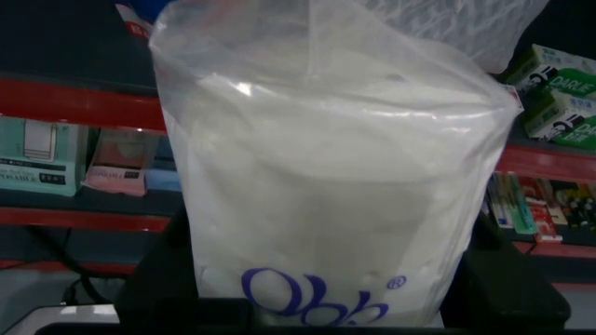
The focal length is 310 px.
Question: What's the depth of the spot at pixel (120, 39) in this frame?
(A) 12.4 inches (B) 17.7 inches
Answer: (A) 12.4 inches

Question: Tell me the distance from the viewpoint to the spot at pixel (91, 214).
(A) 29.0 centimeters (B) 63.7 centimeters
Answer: (B) 63.7 centimeters

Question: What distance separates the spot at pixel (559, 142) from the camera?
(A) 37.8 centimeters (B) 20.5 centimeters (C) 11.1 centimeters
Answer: (A) 37.8 centimeters

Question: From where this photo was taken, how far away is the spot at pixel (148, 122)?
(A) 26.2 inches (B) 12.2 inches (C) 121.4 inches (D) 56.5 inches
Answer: (B) 12.2 inches

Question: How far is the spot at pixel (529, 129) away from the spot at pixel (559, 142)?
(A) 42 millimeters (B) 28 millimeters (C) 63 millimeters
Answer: (A) 42 millimeters

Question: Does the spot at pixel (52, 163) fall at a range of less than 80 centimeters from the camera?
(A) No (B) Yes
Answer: (B) Yes

